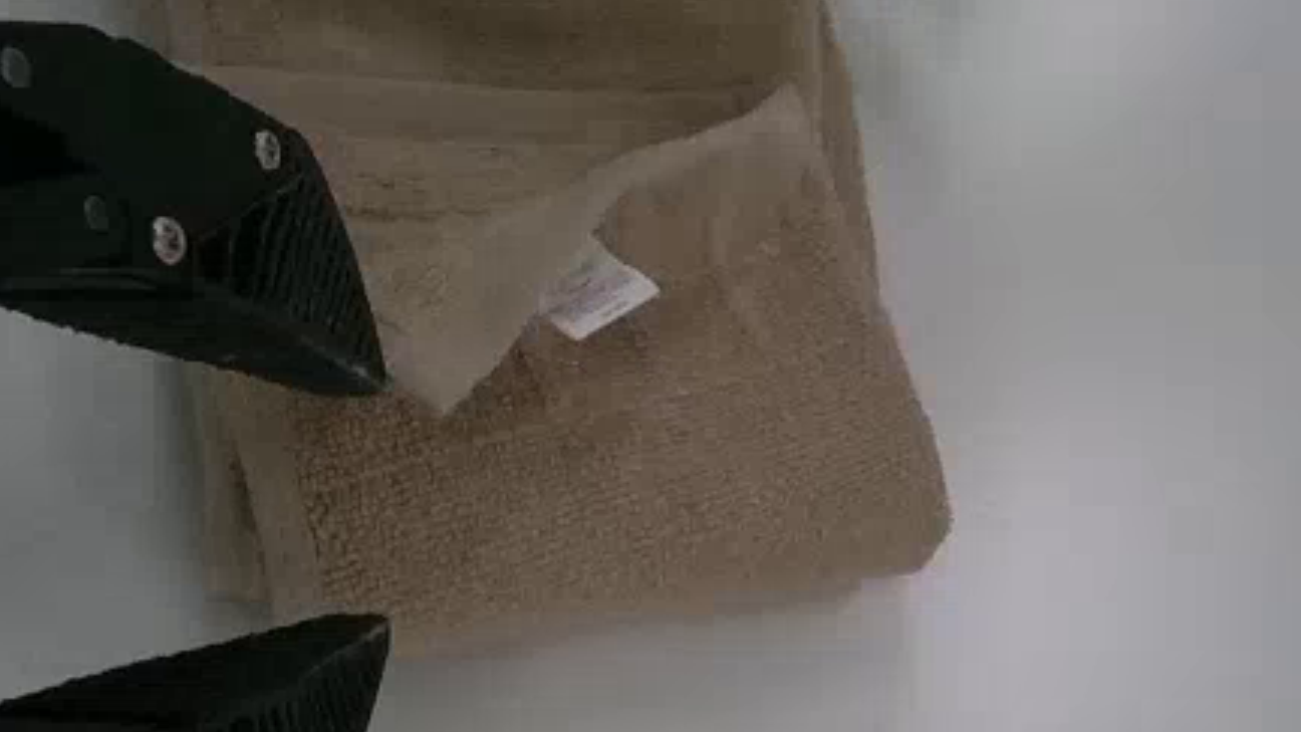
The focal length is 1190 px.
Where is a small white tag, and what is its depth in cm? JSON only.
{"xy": [603, 293], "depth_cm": 29.1}
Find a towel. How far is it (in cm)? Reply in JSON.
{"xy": [528, 10], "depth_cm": 30.7}
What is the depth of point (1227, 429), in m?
0.450
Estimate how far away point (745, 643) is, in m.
0.306
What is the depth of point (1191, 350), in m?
0.460
